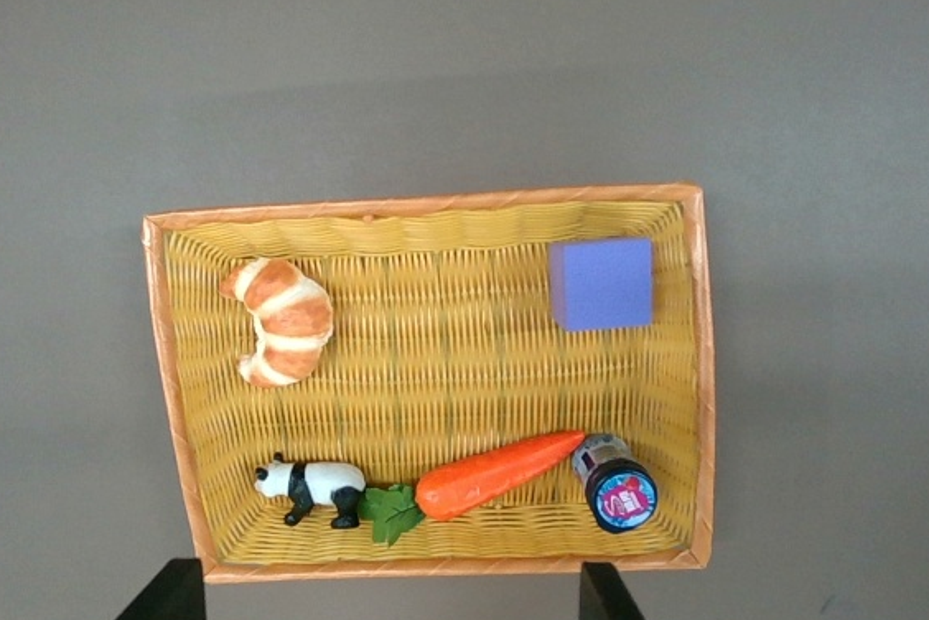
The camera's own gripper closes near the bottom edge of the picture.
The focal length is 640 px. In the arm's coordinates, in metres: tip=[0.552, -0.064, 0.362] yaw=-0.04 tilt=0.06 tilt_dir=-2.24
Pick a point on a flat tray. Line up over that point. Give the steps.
Flat tray: at (443, 353)
Spot straight below the gripper: (435, 373)
Gap right in the picture ≈ 0.007 m
Gap up in the picture ≈ 0.016 m
Picture right, in the arm's axes = (cos(yaw), sin(yaw)) = (cos(-0.04), sin(-0.04)) = (0.999, -0.040)
Picture up, in the arm's axes = (-sin(yaw), cos(yaw)) = (0.040, 0.999)
Move = gap right · picture right + gap up · picture up = 0.007 · (0.999, -0.040) + 0.016 · (0.040, 0.999) = (0.008, 0.016) m
New position = tip + move = (0.552, -0.064) + (0.008, 0.016) = (0.560, -0.048) m
Length of the move = √(0.008² + 0.016²) = 0.018 m
Already lined up (within 0.02 m)? 0.018 < 0.02, so yes
